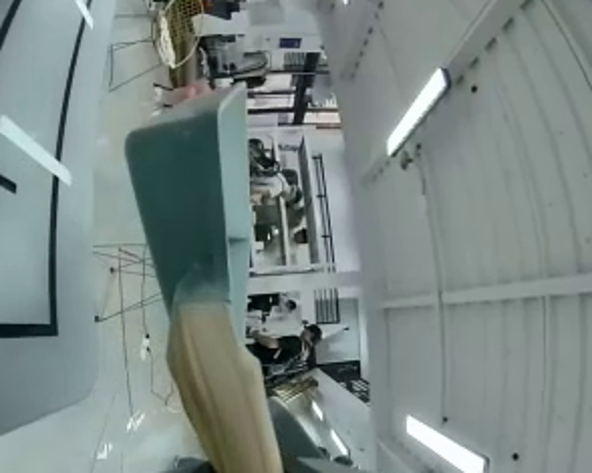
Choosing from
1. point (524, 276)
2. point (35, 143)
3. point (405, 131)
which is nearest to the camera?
point (35, 143)

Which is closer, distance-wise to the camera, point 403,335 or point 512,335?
point 512,335

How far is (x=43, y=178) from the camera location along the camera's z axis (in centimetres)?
17.3

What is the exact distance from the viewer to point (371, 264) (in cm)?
434.6

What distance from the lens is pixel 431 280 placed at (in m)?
3.185

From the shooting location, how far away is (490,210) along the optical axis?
2395 millimetres

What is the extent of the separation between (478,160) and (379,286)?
7.483ft

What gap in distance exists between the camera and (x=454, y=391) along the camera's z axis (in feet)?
8.625

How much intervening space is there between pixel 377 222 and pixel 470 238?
1.835 m

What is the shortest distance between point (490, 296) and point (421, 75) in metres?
2.325

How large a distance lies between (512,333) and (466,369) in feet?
2.229

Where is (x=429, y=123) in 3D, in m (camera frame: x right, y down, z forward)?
(1.391, -1.211, 3.170)

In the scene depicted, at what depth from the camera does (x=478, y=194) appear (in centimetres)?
253.7

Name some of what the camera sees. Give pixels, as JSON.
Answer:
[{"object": "pan", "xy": [182, 192]}]

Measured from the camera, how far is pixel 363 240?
4412mm

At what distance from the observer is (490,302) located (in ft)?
7.583

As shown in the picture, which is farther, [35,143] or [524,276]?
[524,276]

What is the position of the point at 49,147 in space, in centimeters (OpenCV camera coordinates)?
(-17.2, -7.5, 18.2)
